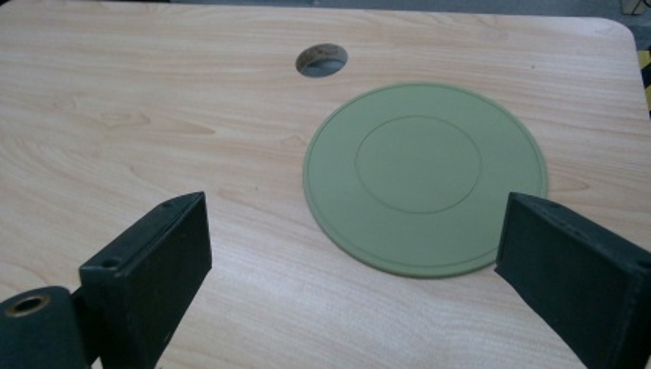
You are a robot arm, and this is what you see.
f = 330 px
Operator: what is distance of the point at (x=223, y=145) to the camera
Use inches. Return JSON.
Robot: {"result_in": 10.8}
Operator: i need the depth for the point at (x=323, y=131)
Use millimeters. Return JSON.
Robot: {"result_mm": 259}
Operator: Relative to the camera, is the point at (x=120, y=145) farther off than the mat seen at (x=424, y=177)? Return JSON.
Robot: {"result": true}
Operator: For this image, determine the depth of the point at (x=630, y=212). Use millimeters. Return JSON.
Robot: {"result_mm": 193}
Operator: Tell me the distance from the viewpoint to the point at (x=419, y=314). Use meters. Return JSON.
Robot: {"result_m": 0.182}
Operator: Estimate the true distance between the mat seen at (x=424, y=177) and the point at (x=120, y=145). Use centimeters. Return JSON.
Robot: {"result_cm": 26.0}
